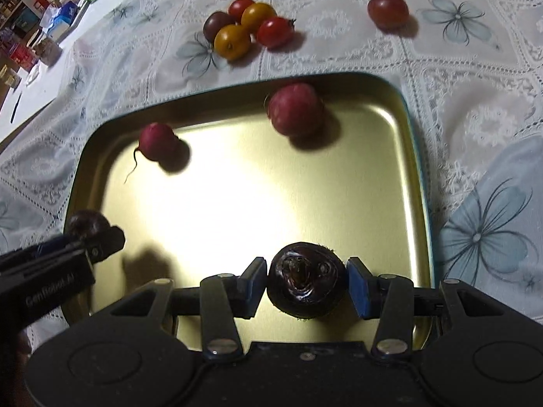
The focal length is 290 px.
| the red fruit at (277, 31) compared to the wrinkled dark fruit at (307, 278), nearer | The wrinkled dark fruit. |
| the wrinkled dark fruit at (307, 278) span across | 37 millimeters. |
| viewer distance to the gold metal tray | 219 millimeters. |
